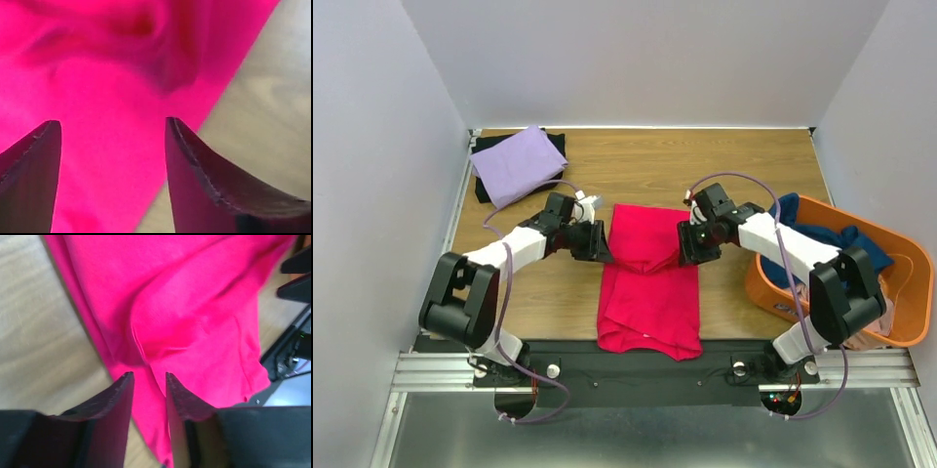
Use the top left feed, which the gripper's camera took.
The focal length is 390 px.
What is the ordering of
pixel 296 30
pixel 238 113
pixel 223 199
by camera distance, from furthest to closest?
pixel 238 113 → pixel 296 30 → pixel 223 199

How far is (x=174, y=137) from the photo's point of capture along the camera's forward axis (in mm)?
122

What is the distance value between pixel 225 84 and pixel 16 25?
0.100m

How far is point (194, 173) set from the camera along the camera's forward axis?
0.304 feet

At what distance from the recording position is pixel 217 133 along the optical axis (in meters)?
0.204

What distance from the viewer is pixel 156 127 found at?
0.685 feet

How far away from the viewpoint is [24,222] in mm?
94

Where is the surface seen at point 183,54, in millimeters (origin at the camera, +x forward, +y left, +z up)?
(176, -13, 28)

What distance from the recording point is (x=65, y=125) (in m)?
0.217

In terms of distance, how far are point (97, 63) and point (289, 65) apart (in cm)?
8.8

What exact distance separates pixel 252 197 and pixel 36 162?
57 mm

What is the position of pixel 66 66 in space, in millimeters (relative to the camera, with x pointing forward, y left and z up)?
(194, 45, 25)

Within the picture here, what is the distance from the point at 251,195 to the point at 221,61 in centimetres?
10.7

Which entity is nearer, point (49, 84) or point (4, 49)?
point (4, 49)

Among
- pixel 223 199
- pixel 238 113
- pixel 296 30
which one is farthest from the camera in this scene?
pixel 238 113

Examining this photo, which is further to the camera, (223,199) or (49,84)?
(49,84)

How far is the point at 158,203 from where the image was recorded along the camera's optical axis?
249 mm

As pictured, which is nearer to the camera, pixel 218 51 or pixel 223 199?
pixel 223 199

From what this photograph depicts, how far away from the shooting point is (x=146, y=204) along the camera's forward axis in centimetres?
24.7

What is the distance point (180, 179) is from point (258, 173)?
11.5 cm

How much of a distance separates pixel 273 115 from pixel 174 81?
50 millimetres

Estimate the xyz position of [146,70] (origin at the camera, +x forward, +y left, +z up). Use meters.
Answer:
(0.180, 0.004, 0.021)

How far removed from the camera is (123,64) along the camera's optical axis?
183 millimetres
